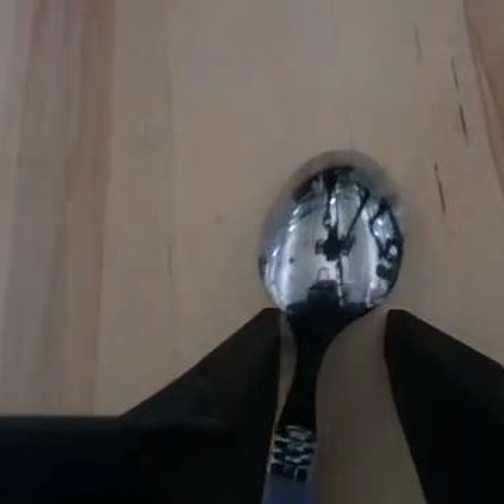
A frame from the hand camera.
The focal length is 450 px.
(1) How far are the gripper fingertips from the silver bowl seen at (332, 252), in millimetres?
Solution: roughly 24 millimetres
